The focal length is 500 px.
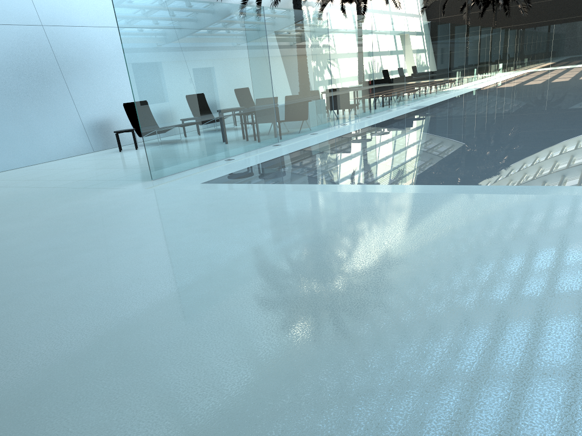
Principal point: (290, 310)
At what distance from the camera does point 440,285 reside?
10.2 ft

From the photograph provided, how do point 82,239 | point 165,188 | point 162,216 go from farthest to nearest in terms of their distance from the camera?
1. point 165,188
2. point 162,216
3. point 82,239

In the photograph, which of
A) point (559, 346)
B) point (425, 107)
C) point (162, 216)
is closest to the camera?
point (559, 346)

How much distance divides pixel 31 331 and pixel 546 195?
458cm

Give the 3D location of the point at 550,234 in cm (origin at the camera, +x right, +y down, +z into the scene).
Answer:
(196, -57, 374)

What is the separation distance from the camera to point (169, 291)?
3.52m

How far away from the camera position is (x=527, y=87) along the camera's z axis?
19.7m

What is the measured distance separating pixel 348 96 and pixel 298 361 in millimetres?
12936

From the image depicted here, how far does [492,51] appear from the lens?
28229 millimetres

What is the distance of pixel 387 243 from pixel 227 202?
2.69 meters

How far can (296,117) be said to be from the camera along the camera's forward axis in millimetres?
11610

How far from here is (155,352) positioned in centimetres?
271

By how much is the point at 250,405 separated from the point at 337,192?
4.15 meters

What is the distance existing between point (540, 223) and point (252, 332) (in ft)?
8.73

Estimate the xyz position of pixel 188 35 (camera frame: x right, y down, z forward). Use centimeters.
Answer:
(-173, -466, 840)

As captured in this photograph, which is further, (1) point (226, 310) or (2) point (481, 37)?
(2) point (481, 37)

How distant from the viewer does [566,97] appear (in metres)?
13.9

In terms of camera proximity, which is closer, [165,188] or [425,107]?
[165,188]

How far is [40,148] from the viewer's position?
41.4ft

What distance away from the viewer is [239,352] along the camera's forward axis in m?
2.61

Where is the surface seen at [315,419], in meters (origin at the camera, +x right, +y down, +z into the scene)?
(0.10, 0.45, 2.03)

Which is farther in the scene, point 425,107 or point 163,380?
point 425,107

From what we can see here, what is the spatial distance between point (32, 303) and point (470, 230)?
11.2 feet
